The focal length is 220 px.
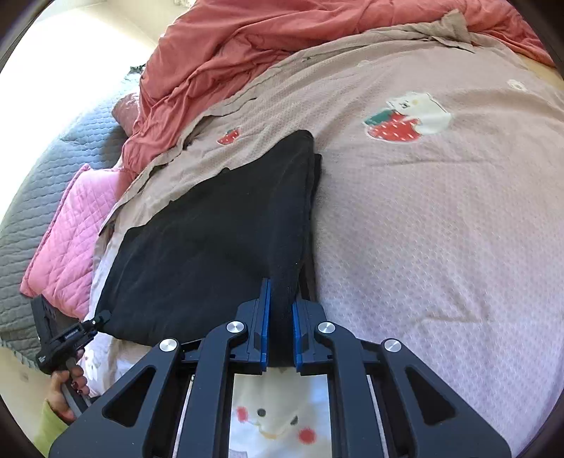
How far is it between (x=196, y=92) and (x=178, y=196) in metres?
0.324

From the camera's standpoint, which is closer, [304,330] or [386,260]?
[304,330]

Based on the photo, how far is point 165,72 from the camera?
44.1 centimetres

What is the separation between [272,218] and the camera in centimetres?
17.8

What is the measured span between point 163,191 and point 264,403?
17.96 inches

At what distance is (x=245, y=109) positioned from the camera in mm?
409

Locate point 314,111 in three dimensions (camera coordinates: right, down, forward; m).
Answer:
(0.048, -0.168, 0.266)

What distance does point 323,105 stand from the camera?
26.2 cm

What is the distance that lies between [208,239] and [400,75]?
33.2 cm

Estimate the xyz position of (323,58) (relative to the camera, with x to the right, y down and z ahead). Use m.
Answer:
(0.085, -0.340, 0.317)

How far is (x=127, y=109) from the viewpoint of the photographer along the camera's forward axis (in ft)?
2.705

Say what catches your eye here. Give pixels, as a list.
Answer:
- pink quilted pillow [71, 229]
- green sleeve [49, 427]

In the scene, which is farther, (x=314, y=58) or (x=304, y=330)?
(x=314, y=58)

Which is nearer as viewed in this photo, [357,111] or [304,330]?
[304,330]

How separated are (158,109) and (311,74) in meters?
0.471

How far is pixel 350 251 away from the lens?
15.0 centimetres

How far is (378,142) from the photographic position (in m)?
0.180

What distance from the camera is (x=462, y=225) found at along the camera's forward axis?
4.21 inches
